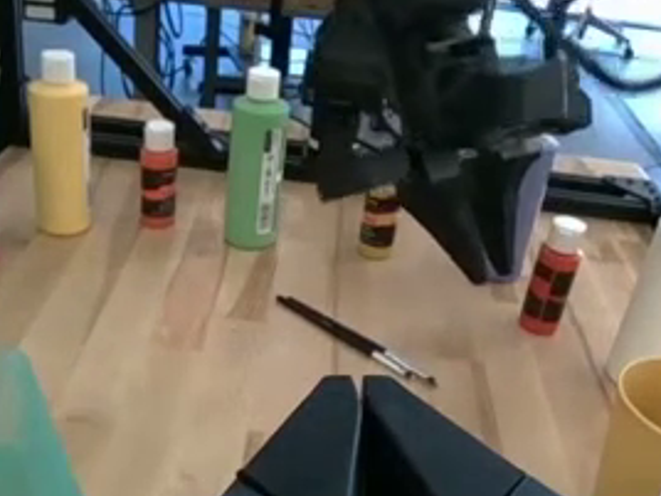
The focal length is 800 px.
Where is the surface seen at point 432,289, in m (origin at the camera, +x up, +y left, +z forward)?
(-0.038, -0.091, 0.726)

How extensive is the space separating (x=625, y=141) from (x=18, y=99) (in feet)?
9.91

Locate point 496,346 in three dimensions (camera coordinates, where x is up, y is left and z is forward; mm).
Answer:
(-81, -135, 660)

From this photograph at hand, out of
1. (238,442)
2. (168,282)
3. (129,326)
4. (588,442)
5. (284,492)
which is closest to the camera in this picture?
(284,492)

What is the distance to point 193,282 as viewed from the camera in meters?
0.69

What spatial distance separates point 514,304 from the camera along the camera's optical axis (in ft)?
2.37

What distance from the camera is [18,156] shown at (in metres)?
0.86

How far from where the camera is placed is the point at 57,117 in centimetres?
66.9

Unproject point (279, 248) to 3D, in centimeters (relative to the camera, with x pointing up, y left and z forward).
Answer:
(-0.1, 4.9, 75.9)

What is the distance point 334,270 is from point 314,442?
2.140 feet

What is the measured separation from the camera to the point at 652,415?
487 mm

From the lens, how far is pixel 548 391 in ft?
2.03

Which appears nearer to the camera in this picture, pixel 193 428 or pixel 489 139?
pixel 489 139

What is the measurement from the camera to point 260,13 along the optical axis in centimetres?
187.2

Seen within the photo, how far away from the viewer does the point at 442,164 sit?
1.551 ft

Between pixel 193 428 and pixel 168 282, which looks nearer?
pixel 193 428

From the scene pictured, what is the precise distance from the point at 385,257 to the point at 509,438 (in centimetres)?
25.1

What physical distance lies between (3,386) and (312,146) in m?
0.49

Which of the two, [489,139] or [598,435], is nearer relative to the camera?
[489,139]

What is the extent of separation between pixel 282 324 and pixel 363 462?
0.57m

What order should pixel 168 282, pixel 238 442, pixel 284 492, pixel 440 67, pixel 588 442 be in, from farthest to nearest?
pixel 168 282 > pixel 588 442 > pixel 238 442 > pixel 440 67 > pixel 284 492

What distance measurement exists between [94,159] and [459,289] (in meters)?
0.43

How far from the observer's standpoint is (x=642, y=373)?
18.81 inches
